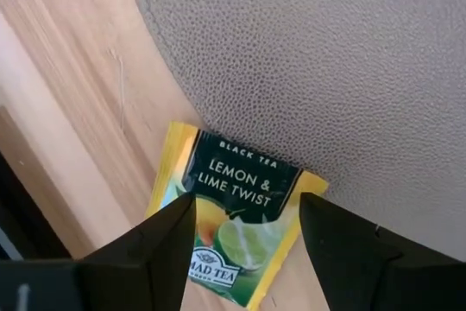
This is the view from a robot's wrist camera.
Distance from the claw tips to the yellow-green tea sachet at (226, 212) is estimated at 1 cm.
